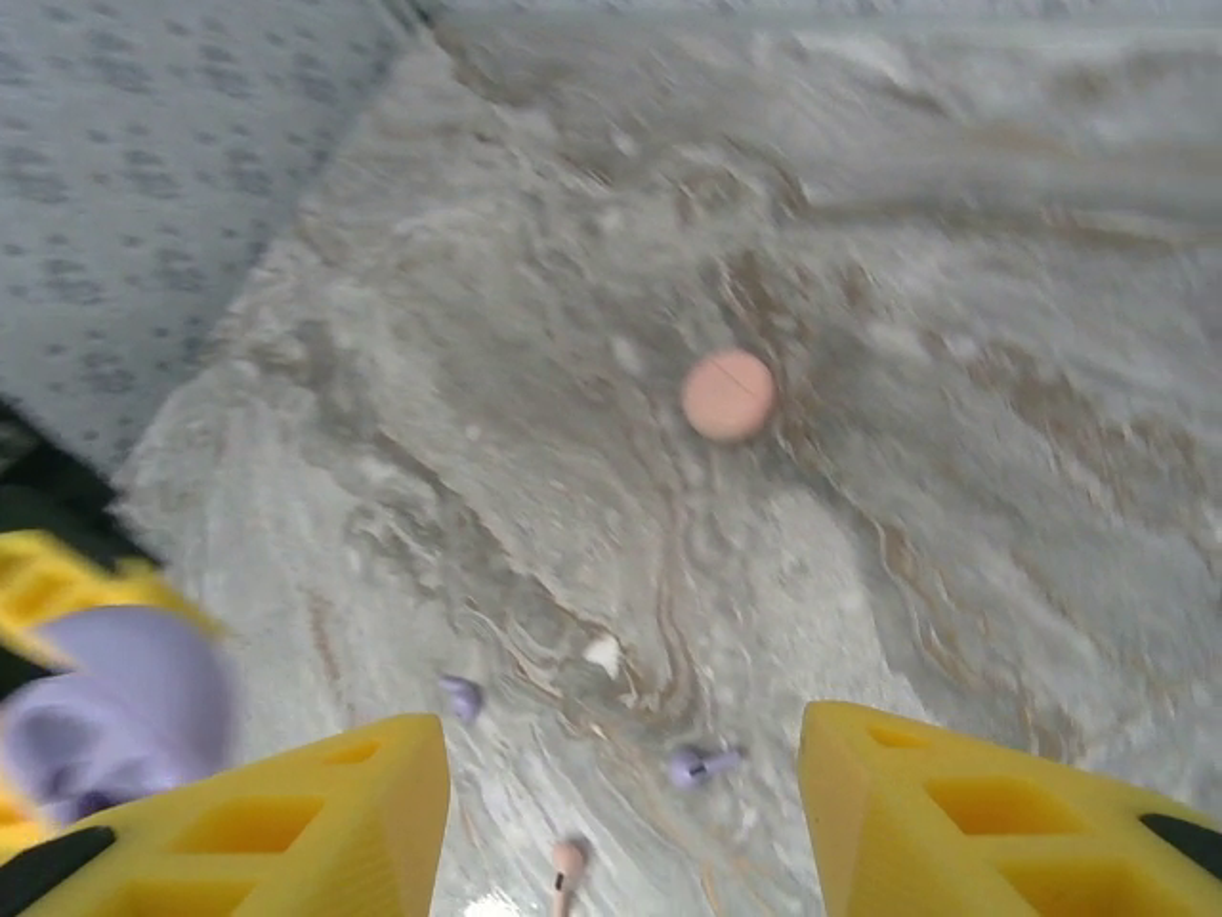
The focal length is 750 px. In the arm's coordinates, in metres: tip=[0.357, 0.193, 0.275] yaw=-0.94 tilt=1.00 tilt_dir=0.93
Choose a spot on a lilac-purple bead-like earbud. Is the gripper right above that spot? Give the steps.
Lilac-purple bead-like earbud: at (459, 696)
Spot straight below the gripper: (895, 816)
Offset right in the picture ≈ -0.211 m
Offset up in the picture ≈ 0.067 m
Picture right, in the arm's axes = (cos(yaw), sin(yaw)) = (cos(-0.94), sin(-0.94)) = (0.590, -0.808)
Picture up, in the arm's axes = (-sin(yaw), cos(yaw)) = (0.808, 0.590)
Move = offset right × picture right + offset up × picture up = -0.211 × (0.590, -0.808) + 0.067 × (0.808, 0.590) = (-0.070, 0.210) m
Goal = tip + move = (0.357, 0.193) + (-0.070, 0.210) = (0.287, 0.403) m
Distance to move = √((-0.070)² + 0.210²) = 0.221 m
Lined up (within 0.02 m)? 0.221 ≥ 0.02, so no
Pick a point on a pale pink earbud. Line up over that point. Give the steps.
Pale pink earbud: at (569, 860)
Spot straight below the gripper: (895, 816)
Offset right in the picture ≈ -0.148 m
Offset up in the picture ≈ -0.013 m
Picture right, in the arm's axes = (cos(yaw), sin(yaw)) = (cos(-0.94), sin(-0.94)) = (0.590, -0.808)
Picture up, in the arm's axes = (-sin(yaw), cos(yaw)) = (0.808, 0.590)
Move = offset right × picture right + offset up × picture up = -0.148 × (0.590, -0.808) + (-0.013) × (0.808, 0.590) = (-0.098, 0.112) m
Goal = tip + move = (0.357, 0.193) + (-0.098, 0.112) = (0.259, 0.305) m
Distance to move = √((-0.098)² + 0.112²) = 0.149 m
Lined up before the move (within 0.02 m)? 0.149 ≥ 0.02, so no
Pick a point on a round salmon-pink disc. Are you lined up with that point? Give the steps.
Round salmon-pink disc: at (726, 398)
Spot straight below the gripper: (895, 816)
Offset right in the picture ≈ -0.044 m
Offset up in the picture ≈ 0.198 m
Picture right, in the arm's axes = (cos(yaw), sin(yaw)) = (cos(-0.94), sin(-0.94)) = (0.590, -0.808)
Picture up, in the arm's axes = (-sin(yaw), cos(yaw)) = (0.808, 0.590)
Move = offset right × picture right + offset up × picture up = -0.044 × (0.590, -0.808) + 0.198 × (0.808, 0.590) = (0.134, 0.152) m
Goal = tip + move = (0.357, 0.193) + (0.134, 0.152) = (0.491, 0.345) m
Distance to move = √(0.134² + 0.152²) = 0.203 m
Lined up (within 0.02 m)? 0.203 ≥ 0.02, so no
